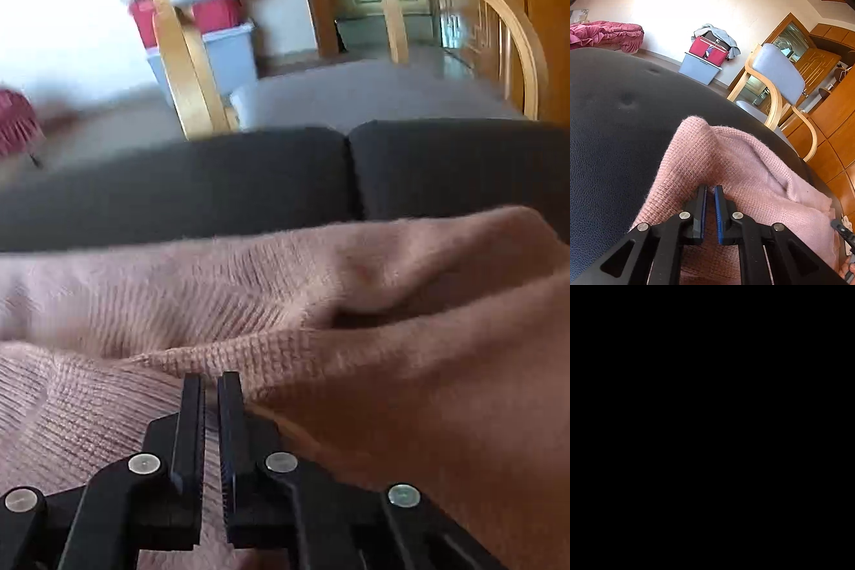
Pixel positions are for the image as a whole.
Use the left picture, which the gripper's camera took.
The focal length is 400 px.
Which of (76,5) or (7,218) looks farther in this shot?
(76,5)

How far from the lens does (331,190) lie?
26.6 cm

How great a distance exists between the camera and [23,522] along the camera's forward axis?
0.05 meters

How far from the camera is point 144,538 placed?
6.6 centimetres

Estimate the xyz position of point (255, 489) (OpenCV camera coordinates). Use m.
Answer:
(-0.005, 0.044, 0.078)

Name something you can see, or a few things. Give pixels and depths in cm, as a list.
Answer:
- sweater [439, 367]: 15.1 cm
- dark cushion [502, 161]: 26.5 cm

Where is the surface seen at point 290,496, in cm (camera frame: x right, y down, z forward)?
(0.3, 4.3, 7.4)

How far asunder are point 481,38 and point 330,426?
85.00 inches

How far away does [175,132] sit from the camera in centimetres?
172.2

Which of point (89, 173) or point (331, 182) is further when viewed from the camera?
point (89, 173)

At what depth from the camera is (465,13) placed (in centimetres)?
164.0

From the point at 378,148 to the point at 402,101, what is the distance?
318mm

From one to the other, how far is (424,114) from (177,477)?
0.55 meters

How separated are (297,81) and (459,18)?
1917 mm

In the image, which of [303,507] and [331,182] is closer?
[303,507]

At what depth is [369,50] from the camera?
2198mm

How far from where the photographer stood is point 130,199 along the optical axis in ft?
0.96

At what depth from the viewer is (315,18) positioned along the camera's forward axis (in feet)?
6.49
